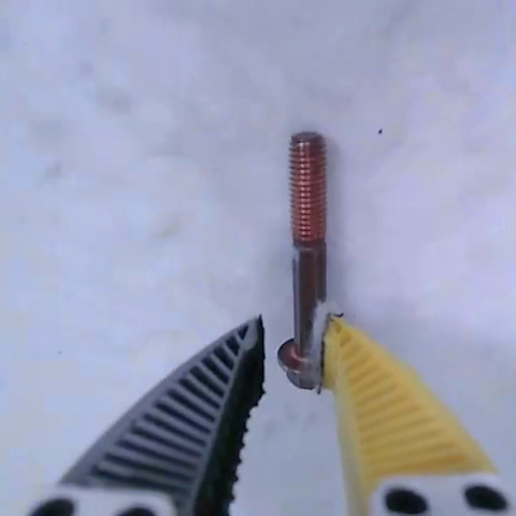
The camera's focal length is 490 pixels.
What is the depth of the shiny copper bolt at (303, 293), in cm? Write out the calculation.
Real span ≈ 7.3 cm
Edges: (299, 386), (312, 132)
Apparent span = √((312 - 299)² + (386 - 132)²) = 254 px
Depth = focal length × real span / apparent span = 490 × 7.3 / 254 = 14.1 cm
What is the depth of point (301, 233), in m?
0.133
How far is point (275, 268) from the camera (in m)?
0.145
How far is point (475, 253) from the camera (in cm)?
13.3
